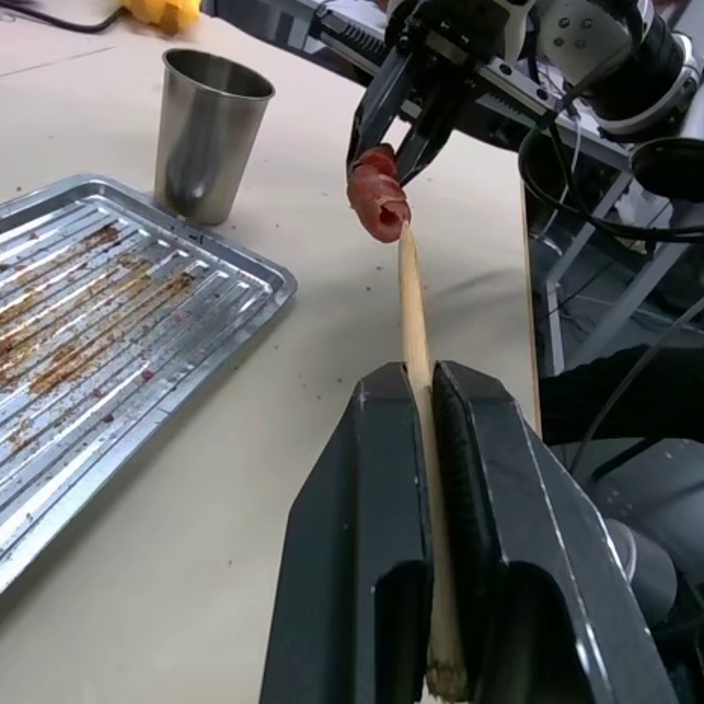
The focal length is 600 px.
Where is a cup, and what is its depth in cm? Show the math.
Position in the image: (210, 131)
Edge pixels: (161, 122), (250, 155)
Size in the image = sqrt((250 - 161)**2 + (155 - 122)**2) = 95 px
Physical size ~ 5.1 cm
Depth = focal length * physical size / size in the image = 600 * 5.1 / 95 = 32.2 cm
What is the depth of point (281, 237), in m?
0.388
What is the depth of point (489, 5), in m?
0.265
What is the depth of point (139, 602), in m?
0.187
